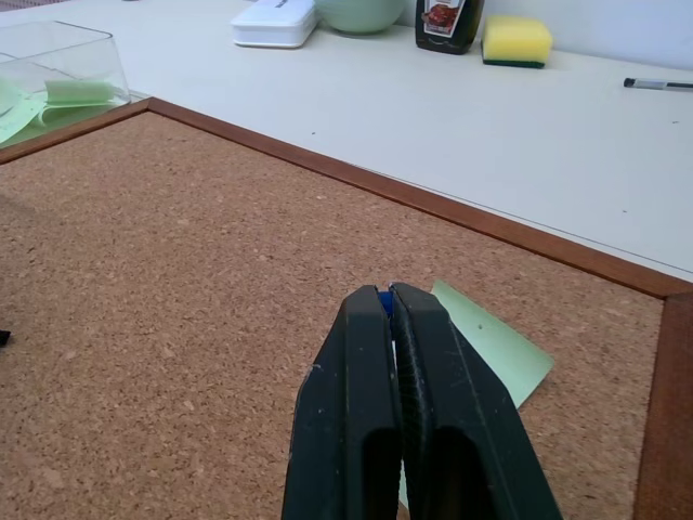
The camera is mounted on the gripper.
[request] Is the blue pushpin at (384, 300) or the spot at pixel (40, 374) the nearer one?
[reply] the blue pushpin at (384, 300)
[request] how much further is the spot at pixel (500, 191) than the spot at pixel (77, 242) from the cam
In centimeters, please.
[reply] about 5.5cm
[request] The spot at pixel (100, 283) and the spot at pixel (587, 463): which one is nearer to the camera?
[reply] the spot at pixel (587, 463)
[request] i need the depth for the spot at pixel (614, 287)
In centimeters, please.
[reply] about 18.8cm
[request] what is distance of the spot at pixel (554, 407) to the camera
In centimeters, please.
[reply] about 14.2cm
